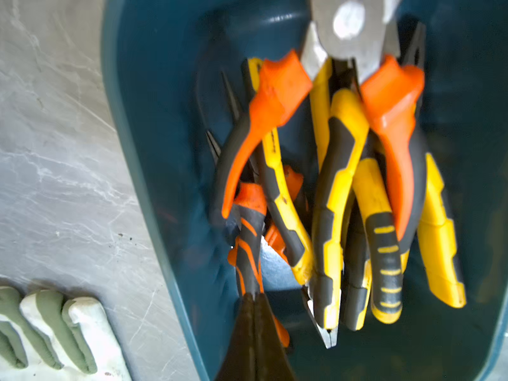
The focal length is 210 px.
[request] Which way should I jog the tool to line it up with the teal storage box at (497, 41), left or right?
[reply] right
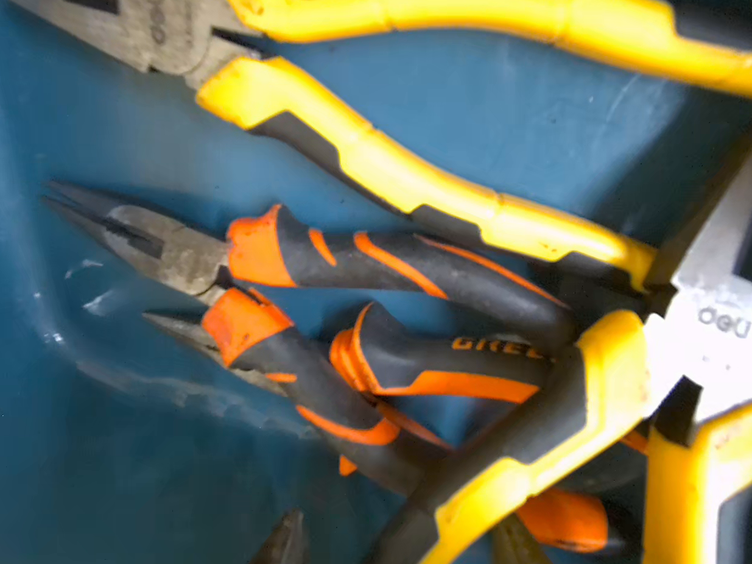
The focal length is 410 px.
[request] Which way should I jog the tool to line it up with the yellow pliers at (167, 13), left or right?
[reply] left
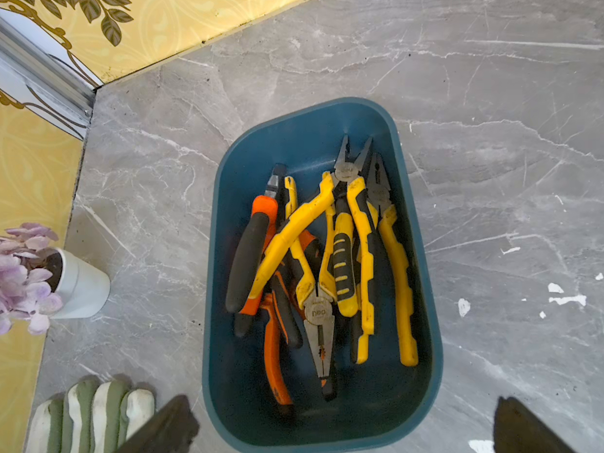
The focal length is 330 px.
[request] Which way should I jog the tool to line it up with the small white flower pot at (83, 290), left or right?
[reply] left
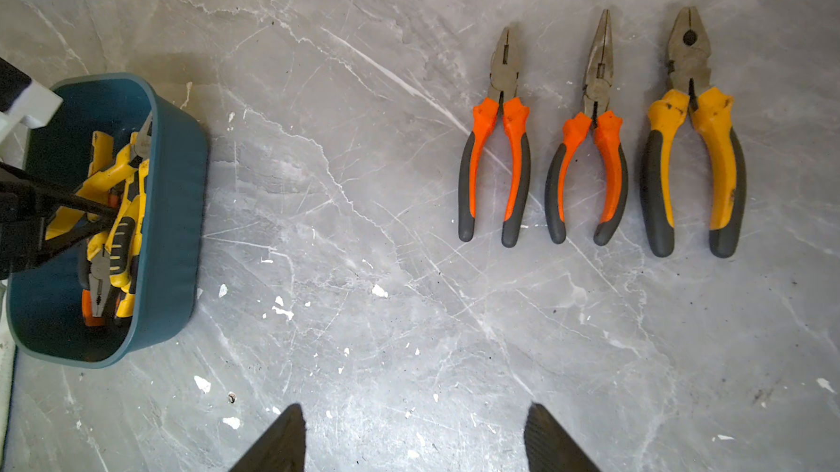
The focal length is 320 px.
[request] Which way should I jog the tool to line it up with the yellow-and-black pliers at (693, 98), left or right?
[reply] right
